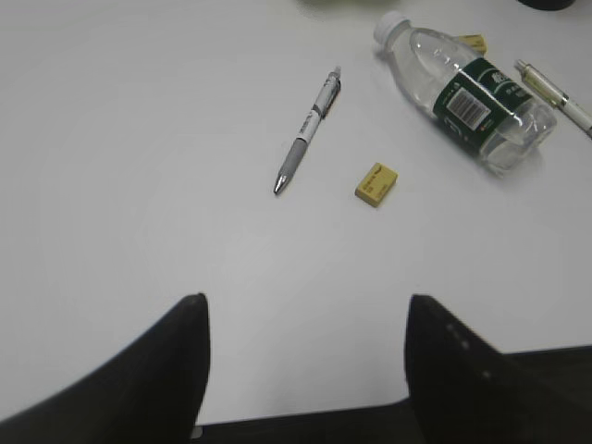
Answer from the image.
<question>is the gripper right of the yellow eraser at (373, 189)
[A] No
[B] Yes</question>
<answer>[A]</answer>
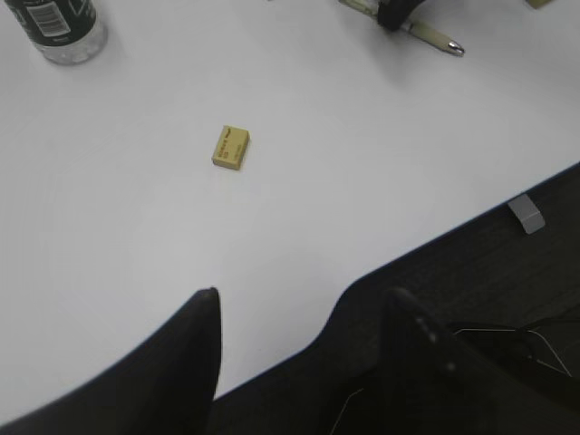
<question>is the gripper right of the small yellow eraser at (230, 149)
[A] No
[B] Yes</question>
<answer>[B]</answer>
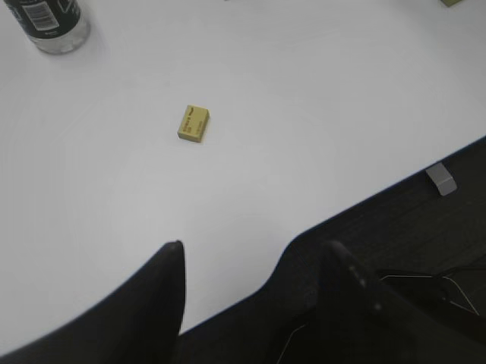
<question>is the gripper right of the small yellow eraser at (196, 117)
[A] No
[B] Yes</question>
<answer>[B]</answer>
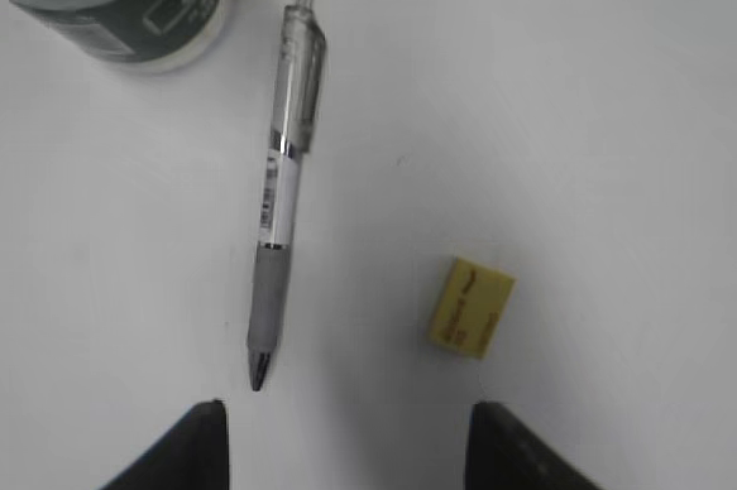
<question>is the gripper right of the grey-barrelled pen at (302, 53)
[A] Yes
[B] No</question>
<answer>[A]</answer>
